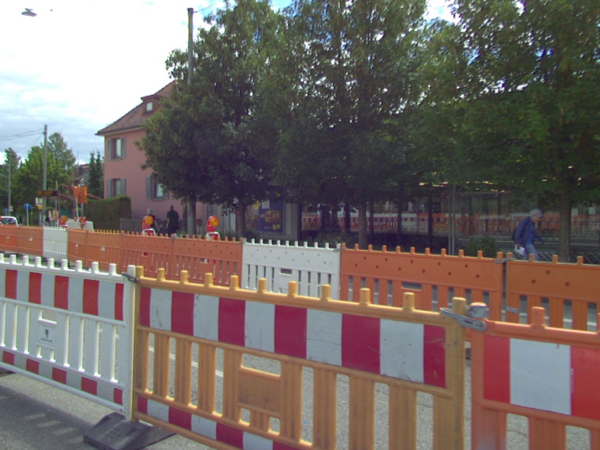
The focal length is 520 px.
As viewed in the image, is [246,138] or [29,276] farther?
[246,138]

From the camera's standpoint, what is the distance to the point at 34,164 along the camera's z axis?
6880 centimetres

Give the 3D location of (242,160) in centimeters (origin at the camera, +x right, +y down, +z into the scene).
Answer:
(-228, -244, 2012)

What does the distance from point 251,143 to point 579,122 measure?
11.2 metres

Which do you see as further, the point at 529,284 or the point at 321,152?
the point at 321,152

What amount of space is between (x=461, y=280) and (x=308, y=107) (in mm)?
10646

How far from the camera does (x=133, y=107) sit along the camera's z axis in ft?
121

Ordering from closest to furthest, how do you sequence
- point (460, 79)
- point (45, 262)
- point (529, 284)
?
point (529, 284), point (460, 79), point (45, 262)

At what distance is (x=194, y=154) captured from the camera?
69.1 ft

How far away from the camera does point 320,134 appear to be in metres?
17.3

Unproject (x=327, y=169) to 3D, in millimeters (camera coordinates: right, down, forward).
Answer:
(907, -1845, 17877)

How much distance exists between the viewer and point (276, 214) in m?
26.8

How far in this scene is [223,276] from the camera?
9.02 meters

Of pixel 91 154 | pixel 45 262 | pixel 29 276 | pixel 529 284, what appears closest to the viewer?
pixel 529 284

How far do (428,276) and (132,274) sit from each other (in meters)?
7.52

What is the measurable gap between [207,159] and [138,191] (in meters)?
16.7

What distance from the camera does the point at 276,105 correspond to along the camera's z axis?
1638cm

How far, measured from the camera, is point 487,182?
13796 mm

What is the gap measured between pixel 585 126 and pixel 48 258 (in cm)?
1586

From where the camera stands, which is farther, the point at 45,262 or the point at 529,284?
the point at 45,262

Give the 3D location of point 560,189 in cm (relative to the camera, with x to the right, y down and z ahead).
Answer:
(671, -91, 1432)

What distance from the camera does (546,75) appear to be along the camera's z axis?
12.2 m

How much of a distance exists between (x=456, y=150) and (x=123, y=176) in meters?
27.3
